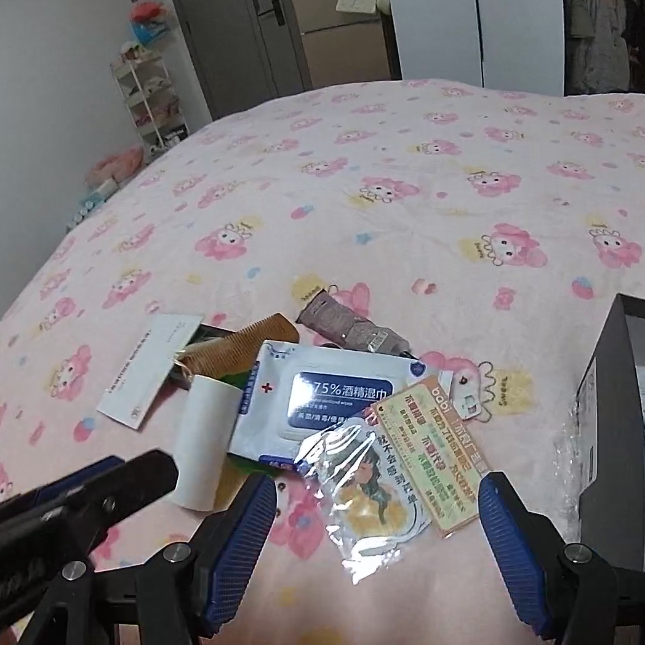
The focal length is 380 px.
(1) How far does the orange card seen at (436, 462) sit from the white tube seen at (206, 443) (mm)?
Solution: 169 millimeters.
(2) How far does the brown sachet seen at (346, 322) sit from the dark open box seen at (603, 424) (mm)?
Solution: 243 millimeters.
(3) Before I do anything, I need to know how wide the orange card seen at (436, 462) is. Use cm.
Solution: 5.2 centimeters.
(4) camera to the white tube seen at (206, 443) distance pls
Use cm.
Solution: 26.1 centimeters.
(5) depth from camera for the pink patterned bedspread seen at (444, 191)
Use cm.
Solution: 47.6 centimeters.
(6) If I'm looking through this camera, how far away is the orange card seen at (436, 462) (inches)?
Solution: 10.2 inches.
